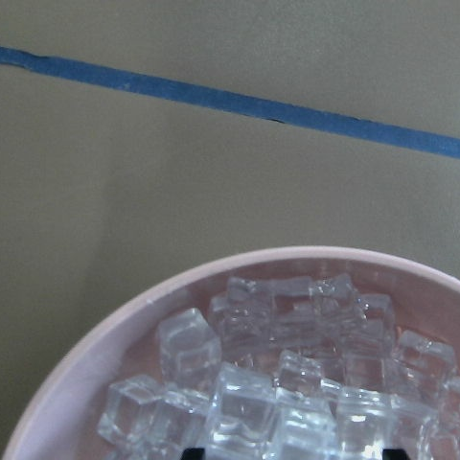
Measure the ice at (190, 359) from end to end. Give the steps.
Actual span ≈ 3.2 cm
Endpoints: (185, 310), (194, 388)
Span in pixels = √((194 − 185)² + (388 − 310)²) = 79 px
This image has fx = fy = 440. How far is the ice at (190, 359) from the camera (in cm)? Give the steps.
Distance from the camera = focal length × actual span / span in pixels = 440 × 3.2 / 79 = 17.8 cm
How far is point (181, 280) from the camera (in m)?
0.132
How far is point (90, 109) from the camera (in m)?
0.224
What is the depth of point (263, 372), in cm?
19.5
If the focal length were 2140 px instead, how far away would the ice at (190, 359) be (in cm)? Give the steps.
Distance from the camera = focal length × actual span / span in pixels = 2140 × 3.2 / 79 = 86.7 cm
